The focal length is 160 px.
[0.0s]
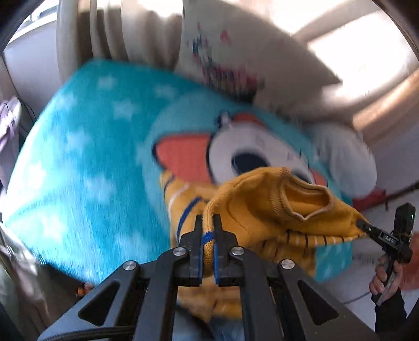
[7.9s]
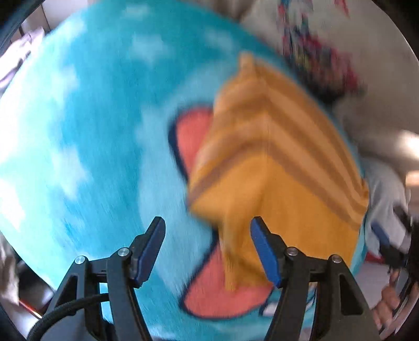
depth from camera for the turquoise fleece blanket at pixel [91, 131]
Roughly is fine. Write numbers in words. Twelve centimetres
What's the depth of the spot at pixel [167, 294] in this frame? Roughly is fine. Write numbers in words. Thirteen centimetres
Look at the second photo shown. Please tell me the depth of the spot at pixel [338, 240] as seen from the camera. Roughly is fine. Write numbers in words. Twenty-one centimetres
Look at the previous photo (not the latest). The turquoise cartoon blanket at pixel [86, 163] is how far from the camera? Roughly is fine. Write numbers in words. Twenty-two centimetres
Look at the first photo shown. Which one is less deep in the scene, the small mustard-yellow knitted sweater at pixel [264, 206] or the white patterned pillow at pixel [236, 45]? The small mustard-yellow knitted sweater
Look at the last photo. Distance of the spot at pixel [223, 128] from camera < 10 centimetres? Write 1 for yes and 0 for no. 0
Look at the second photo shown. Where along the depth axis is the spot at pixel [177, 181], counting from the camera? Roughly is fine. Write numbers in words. Fourteen centimetres
